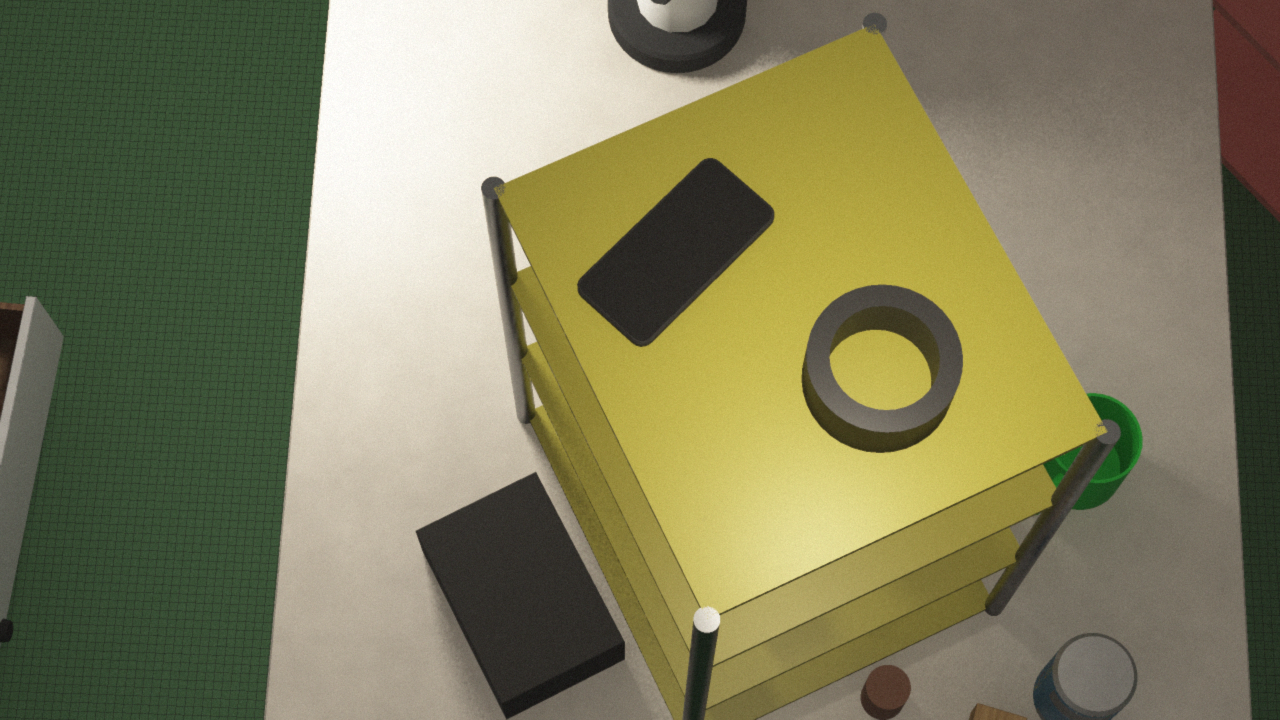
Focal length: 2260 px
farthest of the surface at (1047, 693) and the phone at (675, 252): The surface at (1047, 693).
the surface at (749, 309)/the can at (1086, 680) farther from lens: The can at (1086, 680).
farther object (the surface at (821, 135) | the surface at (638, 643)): The surface at (638, 643).
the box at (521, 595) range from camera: 202 cm.
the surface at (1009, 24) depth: 229 cm.
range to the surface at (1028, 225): 222 cm.
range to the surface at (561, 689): 206 cm.
